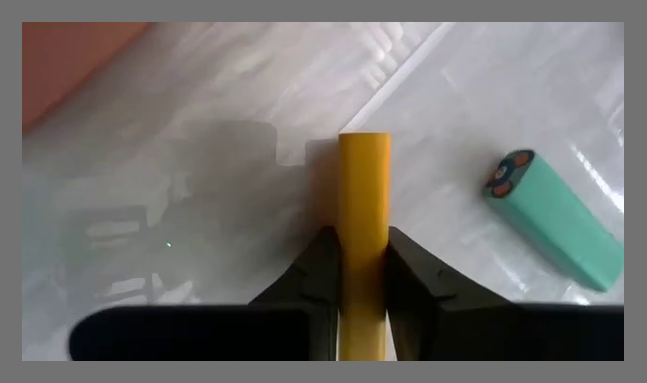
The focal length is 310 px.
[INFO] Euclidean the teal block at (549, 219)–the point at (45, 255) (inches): 6.9
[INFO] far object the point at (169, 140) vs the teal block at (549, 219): teal block at (549, 219)
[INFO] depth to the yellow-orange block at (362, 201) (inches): 3.4
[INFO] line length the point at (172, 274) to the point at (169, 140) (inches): 1.7
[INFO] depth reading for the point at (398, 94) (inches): 4.6
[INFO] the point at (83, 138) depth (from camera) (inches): 3.4
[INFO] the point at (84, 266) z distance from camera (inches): 3.6
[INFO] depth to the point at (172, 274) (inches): 3.9
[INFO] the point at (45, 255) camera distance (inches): 3.4
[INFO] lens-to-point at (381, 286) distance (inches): 3.5
